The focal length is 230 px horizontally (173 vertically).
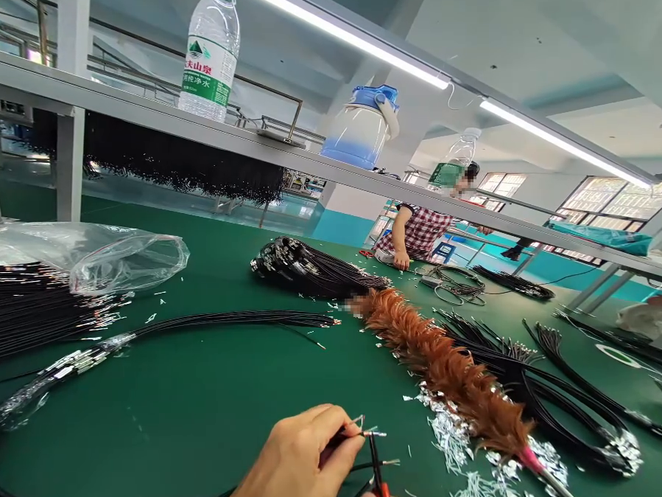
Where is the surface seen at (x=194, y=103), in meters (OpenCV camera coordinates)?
(-0.206, -0.291, 0.348)

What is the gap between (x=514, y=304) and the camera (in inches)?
47.25

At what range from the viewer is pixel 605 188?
7276 mm

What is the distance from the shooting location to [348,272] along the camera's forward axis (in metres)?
0.848

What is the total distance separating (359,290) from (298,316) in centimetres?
24.0

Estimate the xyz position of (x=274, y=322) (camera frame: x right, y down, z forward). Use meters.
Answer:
(-0.123, 0.212, 0.518)

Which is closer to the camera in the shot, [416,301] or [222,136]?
[222,136]

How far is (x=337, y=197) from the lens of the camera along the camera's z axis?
2.035 m

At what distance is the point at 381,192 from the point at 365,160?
10.1 centimetres

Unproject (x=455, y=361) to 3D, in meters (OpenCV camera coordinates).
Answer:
(0.255, 0.306, 0.471)

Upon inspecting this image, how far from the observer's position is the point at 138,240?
0.526m

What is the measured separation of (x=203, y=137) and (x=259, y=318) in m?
0.437

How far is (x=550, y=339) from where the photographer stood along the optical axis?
83.5 cm

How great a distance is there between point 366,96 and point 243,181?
1553 mm

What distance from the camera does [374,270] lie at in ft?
3.448

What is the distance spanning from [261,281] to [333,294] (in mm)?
217

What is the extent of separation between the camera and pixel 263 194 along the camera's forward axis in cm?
191.7

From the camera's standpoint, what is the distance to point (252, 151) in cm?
35.7

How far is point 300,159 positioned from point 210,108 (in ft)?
0.556
